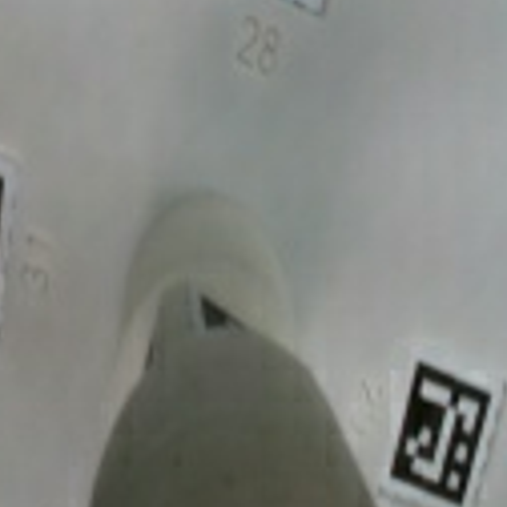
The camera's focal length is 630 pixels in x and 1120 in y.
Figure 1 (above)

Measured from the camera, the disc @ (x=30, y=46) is 14.2 cm away.
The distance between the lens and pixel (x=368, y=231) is 15.8 cm.
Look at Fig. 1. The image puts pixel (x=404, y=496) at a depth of 17.3 cm.
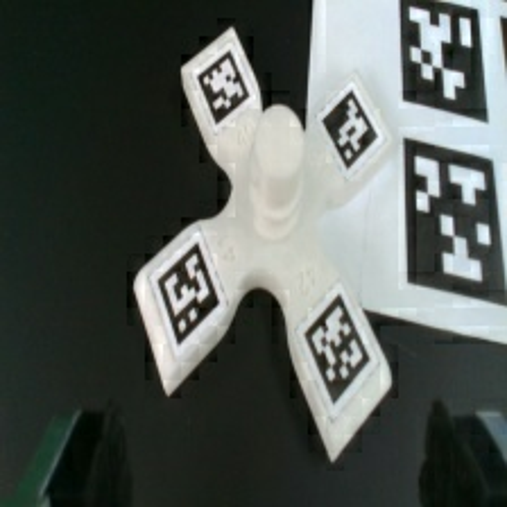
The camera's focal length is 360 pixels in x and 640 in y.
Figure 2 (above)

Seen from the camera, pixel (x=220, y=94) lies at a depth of 18.4 cm.
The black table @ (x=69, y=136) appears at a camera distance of 18.8 cm.
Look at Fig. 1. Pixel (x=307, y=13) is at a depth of 14.7 cm.
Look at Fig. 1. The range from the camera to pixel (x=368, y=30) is 14.9 cm.
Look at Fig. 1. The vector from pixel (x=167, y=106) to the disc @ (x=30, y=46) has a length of 3.2 cm.
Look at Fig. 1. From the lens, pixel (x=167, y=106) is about 14.8 cm away.
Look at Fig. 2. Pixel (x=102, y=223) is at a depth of 17.5 cm.
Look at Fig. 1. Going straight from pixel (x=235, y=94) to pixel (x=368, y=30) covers 3.1 cm.
